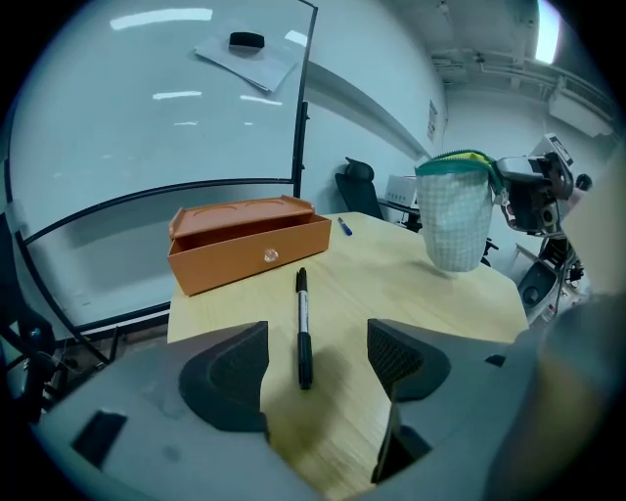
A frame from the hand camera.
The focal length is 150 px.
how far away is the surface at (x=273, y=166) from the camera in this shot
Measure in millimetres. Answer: About 487 millimetres.
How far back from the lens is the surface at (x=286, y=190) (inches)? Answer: About 33.9 inches.
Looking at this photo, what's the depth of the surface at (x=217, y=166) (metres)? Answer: About 0.377 metres.
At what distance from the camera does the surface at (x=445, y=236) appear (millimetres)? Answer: About 172 millimetres.
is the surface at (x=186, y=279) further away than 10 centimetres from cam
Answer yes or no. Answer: Yes.
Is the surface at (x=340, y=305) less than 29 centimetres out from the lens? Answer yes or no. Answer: Yes.
